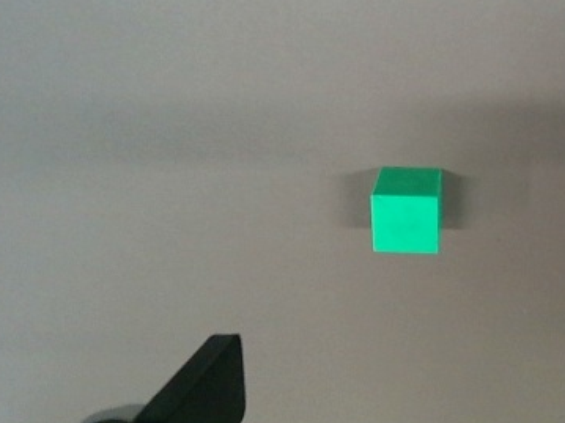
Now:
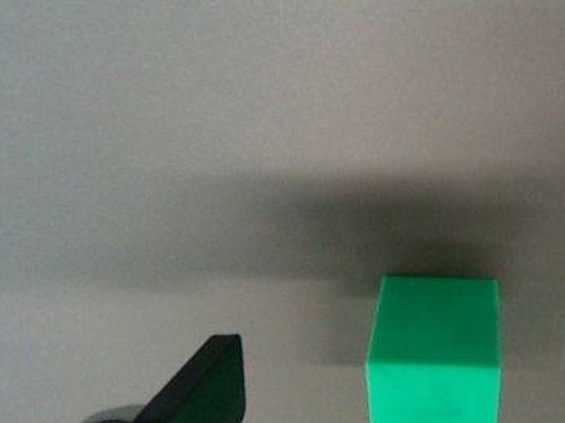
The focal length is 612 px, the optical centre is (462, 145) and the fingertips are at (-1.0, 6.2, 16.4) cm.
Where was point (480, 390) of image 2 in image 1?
[430, 210]
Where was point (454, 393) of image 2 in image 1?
[416, 213]
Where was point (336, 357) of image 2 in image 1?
[345, 220]
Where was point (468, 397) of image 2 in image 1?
[423, 215]
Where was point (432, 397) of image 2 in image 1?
[404, 215]
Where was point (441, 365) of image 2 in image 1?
[406, 199]
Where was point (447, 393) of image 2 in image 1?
[413, 213]
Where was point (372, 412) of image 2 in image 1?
[367, 226]
